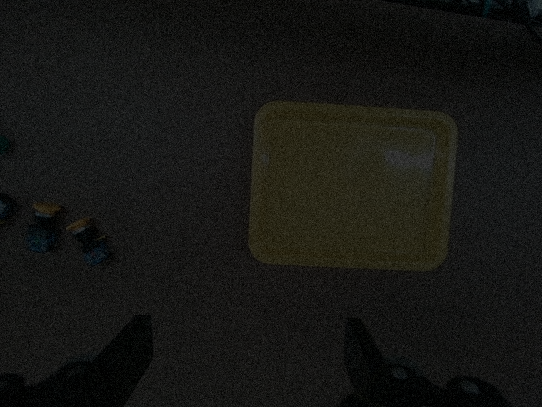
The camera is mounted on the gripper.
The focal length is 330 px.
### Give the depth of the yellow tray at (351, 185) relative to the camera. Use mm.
approximately 561 mm

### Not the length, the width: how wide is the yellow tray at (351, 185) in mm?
approximately 334 mm

